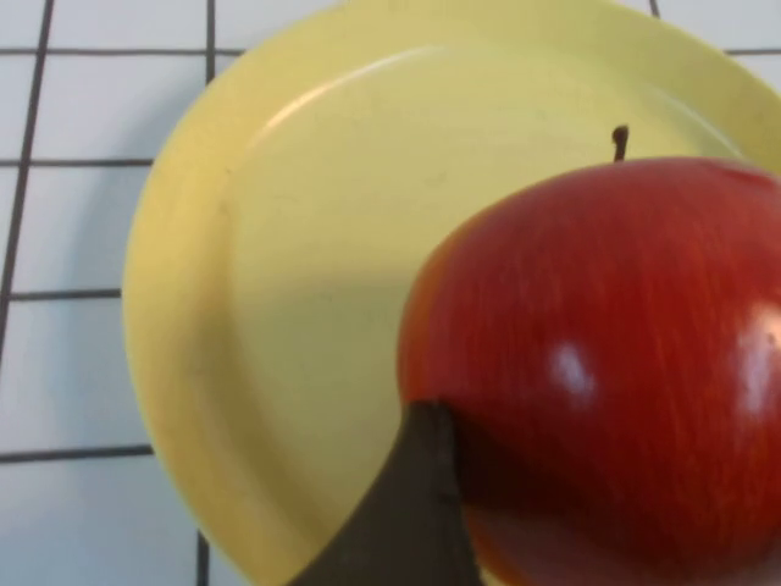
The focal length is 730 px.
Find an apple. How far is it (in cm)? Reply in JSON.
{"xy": [592, 324], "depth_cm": 9.8}
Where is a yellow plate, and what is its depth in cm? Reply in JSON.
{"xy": [305, 188], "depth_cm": 20.6}
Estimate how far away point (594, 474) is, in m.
0.095
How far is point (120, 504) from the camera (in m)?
0.165
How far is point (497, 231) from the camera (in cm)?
11.5
